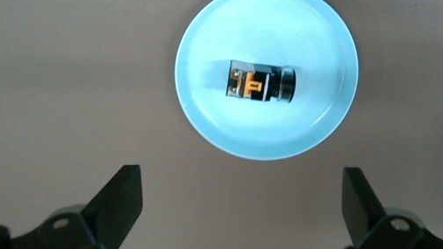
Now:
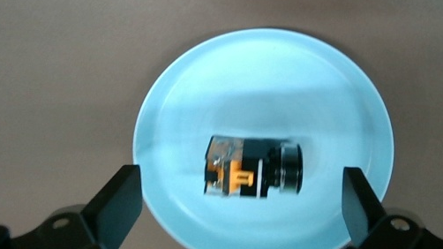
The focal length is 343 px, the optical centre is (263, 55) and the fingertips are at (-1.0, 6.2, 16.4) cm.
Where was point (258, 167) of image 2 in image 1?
[265, 79]
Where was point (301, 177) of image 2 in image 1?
[293, 90]
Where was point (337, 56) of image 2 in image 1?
[326, 10]
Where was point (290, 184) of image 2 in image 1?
[286, 95]
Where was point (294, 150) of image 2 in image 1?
[290, 72]
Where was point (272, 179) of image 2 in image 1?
[274, 89]
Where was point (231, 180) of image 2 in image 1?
[246, 87]
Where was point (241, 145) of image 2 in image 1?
[252, 67]
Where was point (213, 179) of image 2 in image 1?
[233, 86]
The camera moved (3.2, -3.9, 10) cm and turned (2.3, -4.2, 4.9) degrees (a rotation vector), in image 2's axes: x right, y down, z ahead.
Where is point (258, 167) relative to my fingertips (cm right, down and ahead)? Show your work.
In image 1: (265, 79)
Lens distortion: small
Corrected for the turn = (265, 79) rotated by (-2.3, 4.2, -4.9) degrees = (293, 92)
Parallax in y = 92 - 167 = -75 px
Pixels from centre = 92 - 55 = 37 px
Depth = (focal length * move down - pixels from centre * move ahead) / parallax = (343 * (-3.9) - 37 * 10) / (-75) = (-1337.7 - 370) / (-75) = -1707.7 / (-75) = 22.8 cm
Right of the camera = (x - centre x) * depth / focal length = (258 - 263) * 22.8 / 343 = -0.3 cm
Down from the camera = (y - centre y) * depth / focal length = (167 - 55) * 22.8 / 343 = 7.4 cm
Offset = (right, down, depth) - fingertips = (-0.3, 7.4, 22.8) - (-1.0, 6.2, 16.4) = (0.7, 1.2, 6.4) cm
If I closed now, would that point be between the fingertips? no
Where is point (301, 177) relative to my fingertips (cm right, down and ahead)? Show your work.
In image 1: (293, 90)
Lens distortion: small
Corrected for the turn = (293, 90) rotated by (-2.3, 4.2, -4.9) degrees = (322, 101)
Parallax in y = 101 - 177 = -76 px
Pixels from centre = 101 - 55 = 46 px
Depth = (focal length * move down - pixels from centre * move ahead) / parallax = (343 * (-3.9) - 46 * 10) / (-76) = (-1337.7 - 460) / (-76) = -1797.7 / (-76) = 23.7 cm
Right of the camera = (x - centre x) * depth / focal length = (301 - 263) * 23.7 / 343 = 2.6 cm
Down from the camera = (y - centre y) * depth / focal length = (177 - 55) * 23.7 / 343 = 8.4 cm
Offset = (right, down, depth) - fingertips = (2.6, 8.4, 23.7) - (-1.0, 6.2, 16.4) = (3.6, 2.2, 7.3) cm
If I closed now, would that point be between the fingertips? no
